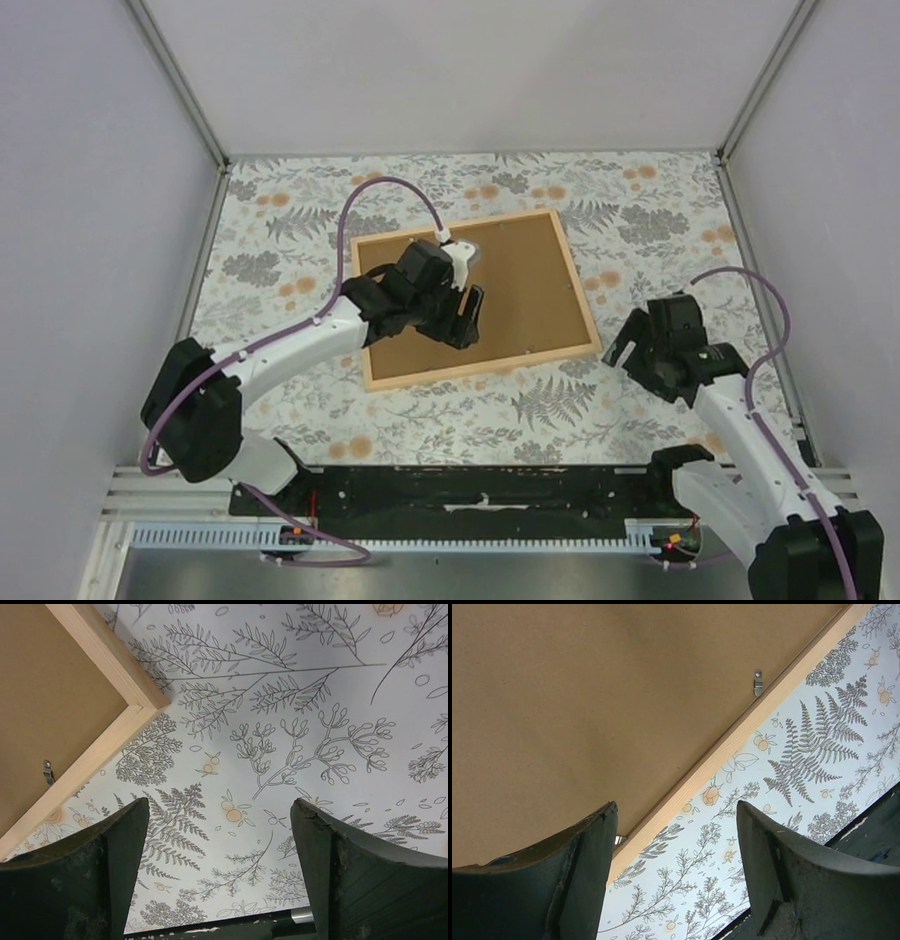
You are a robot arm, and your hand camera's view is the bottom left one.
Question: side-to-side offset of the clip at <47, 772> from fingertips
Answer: 15.0 cm to the left

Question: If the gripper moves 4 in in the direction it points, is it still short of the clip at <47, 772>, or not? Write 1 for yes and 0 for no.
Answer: 0

